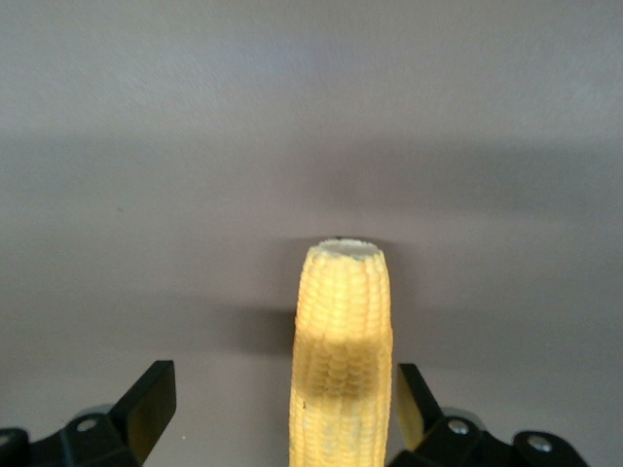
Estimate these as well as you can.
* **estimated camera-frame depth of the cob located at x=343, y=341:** 153mm.
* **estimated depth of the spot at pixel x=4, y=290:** 206mm.
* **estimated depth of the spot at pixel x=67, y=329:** 210mm.
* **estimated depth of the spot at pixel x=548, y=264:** 174mm.
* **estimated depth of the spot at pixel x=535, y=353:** 189mm.
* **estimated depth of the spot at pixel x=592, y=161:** 159mm.
